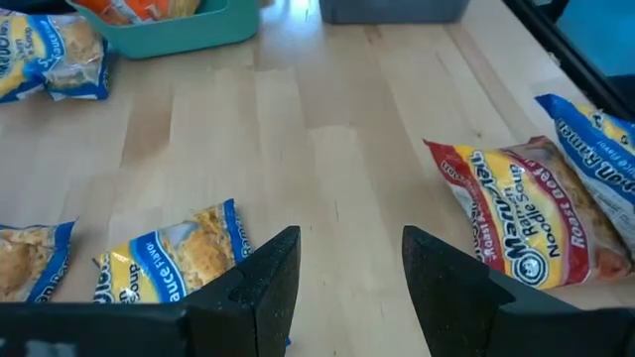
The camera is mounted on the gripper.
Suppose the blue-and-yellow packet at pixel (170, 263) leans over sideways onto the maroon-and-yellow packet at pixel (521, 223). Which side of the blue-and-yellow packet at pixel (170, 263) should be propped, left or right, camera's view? right
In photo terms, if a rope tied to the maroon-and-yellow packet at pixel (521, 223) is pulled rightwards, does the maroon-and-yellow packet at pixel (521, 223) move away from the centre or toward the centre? away from the centre
